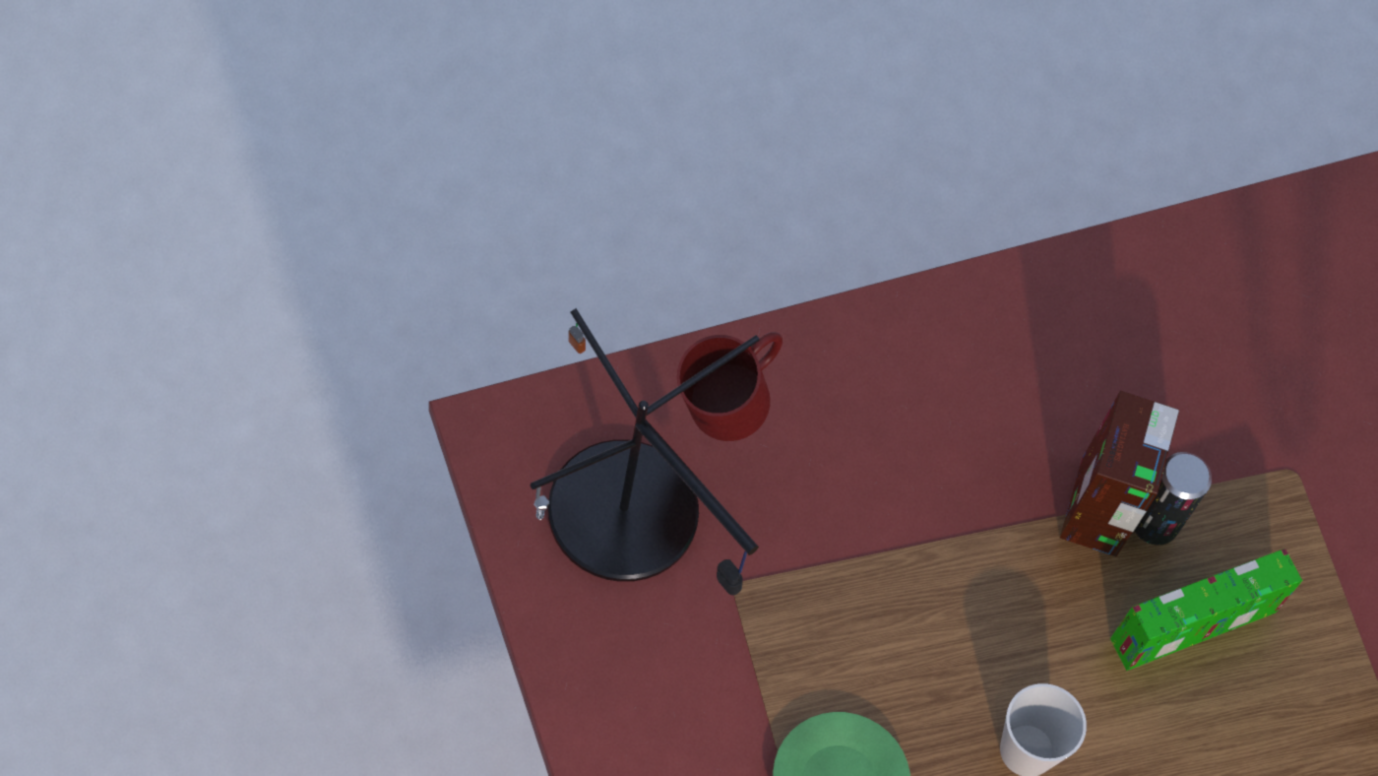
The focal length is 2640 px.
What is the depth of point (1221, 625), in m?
2.756
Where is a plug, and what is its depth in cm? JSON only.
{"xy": [577, 339], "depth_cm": 258.3}
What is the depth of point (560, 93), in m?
4.057
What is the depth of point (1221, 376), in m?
2.928
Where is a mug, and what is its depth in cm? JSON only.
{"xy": [728, 386], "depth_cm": 272.4}
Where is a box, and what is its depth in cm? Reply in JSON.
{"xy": [1205, 609], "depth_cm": 269.7}
